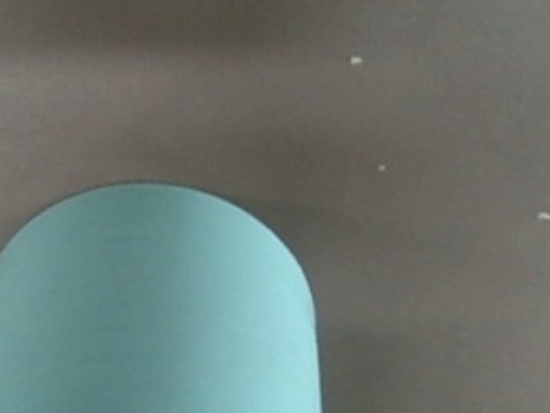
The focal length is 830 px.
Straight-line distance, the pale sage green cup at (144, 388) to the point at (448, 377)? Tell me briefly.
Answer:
Around 0.096m, point to point.
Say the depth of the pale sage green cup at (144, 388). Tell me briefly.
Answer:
0.126m from the camera.
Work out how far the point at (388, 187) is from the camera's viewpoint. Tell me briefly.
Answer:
Depth: 0.178m.
